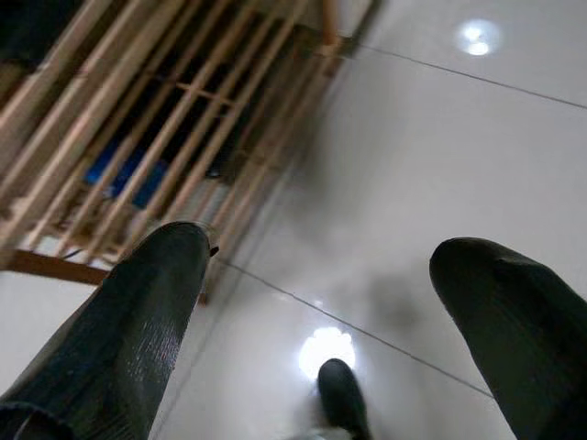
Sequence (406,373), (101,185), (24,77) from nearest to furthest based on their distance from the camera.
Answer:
(24,77)
(101,185)
(406,373)

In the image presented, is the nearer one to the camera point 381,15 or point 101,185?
point 101,185

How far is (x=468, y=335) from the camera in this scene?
86mm

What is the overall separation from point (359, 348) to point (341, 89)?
1.768 feet

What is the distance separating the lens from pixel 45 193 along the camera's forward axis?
31.0cm

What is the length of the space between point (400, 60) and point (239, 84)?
421 millimetres

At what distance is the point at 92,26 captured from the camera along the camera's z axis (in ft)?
0.979

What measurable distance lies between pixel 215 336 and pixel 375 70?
65.2cm

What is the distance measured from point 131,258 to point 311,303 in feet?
2.017

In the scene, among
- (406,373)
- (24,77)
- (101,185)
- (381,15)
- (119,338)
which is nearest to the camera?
(119,338)

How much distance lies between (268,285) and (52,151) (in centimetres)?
44.9

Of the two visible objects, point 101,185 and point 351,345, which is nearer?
point 101,185

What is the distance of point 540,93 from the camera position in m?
0.771

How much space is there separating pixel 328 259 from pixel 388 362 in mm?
202

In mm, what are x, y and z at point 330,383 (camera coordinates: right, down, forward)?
(60, 278, 598)

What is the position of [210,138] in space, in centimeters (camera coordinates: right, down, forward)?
(-13.0, -11.6, 57.1)

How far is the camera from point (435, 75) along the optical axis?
80.3cm

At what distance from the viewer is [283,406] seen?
0.625m

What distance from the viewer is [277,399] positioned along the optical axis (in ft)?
2.066

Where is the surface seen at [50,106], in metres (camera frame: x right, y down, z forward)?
(-0.197, -0.086, 0.296)

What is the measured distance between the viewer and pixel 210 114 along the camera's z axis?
1.666 feet

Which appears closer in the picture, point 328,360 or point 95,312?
point 95,312

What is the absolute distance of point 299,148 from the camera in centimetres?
78.0
